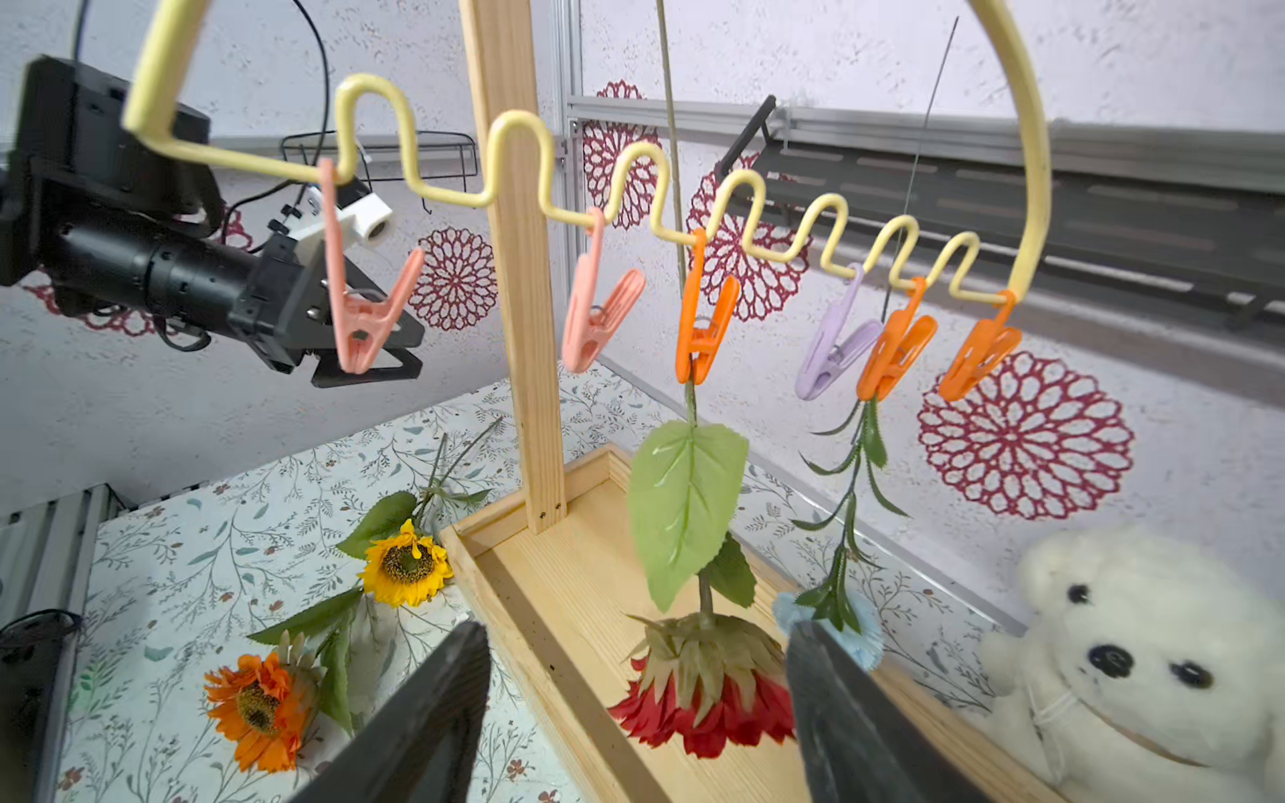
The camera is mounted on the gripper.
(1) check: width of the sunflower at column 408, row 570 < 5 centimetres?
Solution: no
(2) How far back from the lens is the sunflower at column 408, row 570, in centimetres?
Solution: 47.3 centimetres
